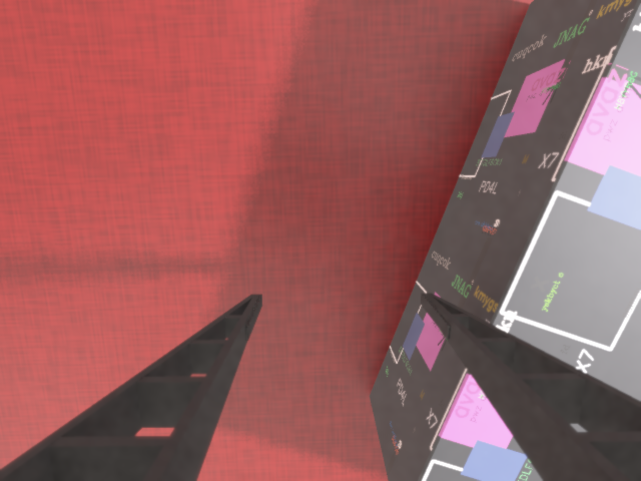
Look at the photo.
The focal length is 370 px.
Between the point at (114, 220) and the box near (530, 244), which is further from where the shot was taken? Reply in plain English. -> Looking at the box near (530, 244) and the point at (114, 220), the one further back is the point at (114, 220).
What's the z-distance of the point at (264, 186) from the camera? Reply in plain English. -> From where the picture was taken, the point at (264, 186) is about 20.7 cm away.
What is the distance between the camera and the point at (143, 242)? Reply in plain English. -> Relative to the camera, the point at (143, 242) sits at a depth of 21.2 cm.
